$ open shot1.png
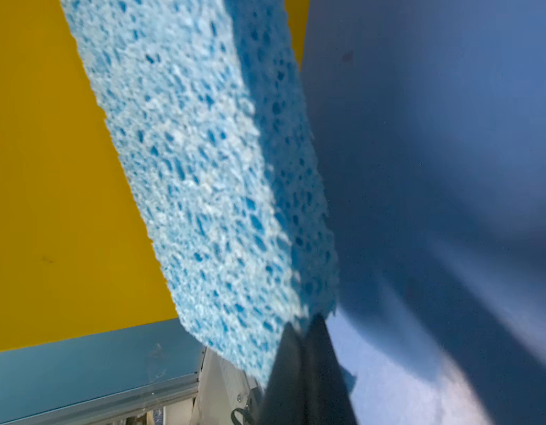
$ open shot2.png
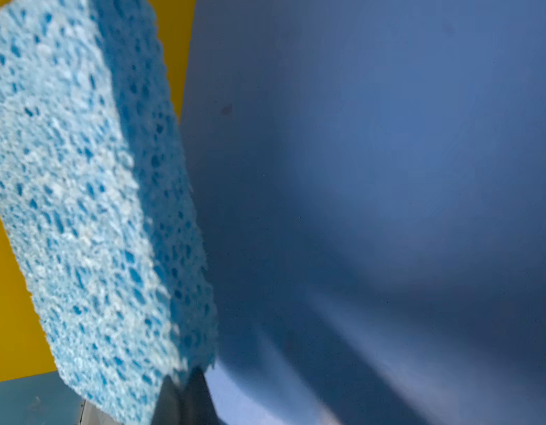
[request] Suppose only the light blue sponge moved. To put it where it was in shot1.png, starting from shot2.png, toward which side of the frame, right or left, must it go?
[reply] right
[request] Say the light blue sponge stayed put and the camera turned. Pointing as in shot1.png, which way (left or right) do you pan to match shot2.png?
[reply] right
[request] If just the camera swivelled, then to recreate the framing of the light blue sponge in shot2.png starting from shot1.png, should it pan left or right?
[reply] right
